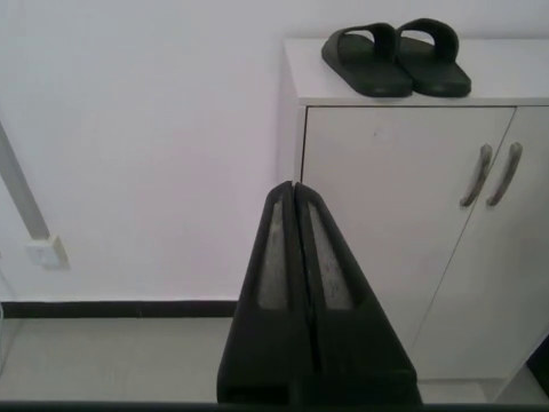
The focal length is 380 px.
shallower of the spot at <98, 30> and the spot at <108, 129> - The spot at <98, 30>.
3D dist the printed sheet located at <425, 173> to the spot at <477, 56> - No printed sheet in this image.
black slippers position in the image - <397, 60>
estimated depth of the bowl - No bowl visible.
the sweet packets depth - Not found.
